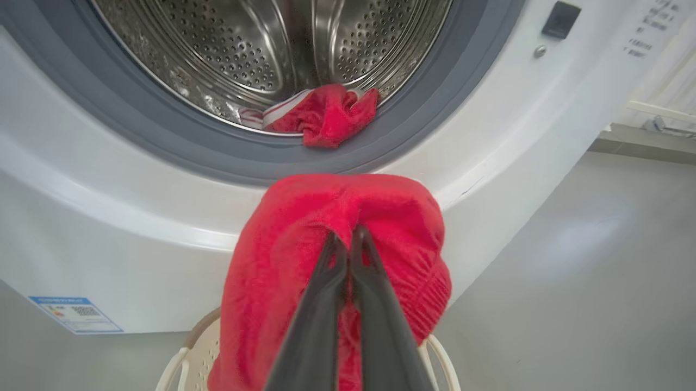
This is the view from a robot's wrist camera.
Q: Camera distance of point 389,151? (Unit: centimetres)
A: around 24.0 centimetres
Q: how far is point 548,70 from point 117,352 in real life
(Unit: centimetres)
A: around 63.4 centimetres
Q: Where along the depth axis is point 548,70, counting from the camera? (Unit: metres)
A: around 0.209 metres
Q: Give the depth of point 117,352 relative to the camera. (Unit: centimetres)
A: around 38.1 centimetres
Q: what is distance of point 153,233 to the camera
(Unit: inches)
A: around 9.7 inches
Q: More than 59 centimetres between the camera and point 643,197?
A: yes
